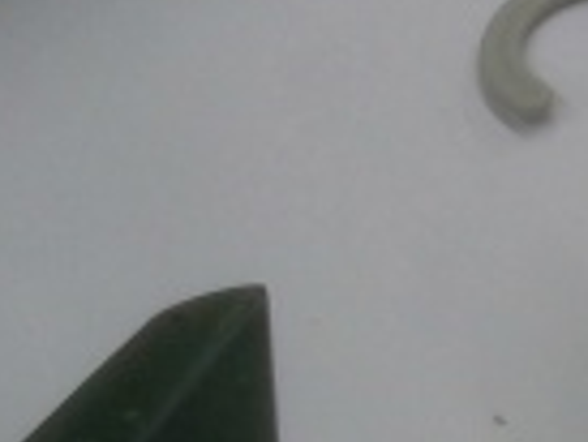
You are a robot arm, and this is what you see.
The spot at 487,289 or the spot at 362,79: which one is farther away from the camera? the spot at 362,79
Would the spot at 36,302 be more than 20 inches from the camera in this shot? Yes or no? no
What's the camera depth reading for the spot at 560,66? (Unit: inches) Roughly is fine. approx. 10 inches
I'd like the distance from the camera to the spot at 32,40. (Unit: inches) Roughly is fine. approx. 13 inches
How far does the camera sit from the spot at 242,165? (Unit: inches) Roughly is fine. approx. 10 inches
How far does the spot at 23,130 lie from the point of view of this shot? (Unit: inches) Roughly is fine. approx. 12 inches
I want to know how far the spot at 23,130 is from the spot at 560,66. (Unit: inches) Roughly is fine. approx. 6 inches
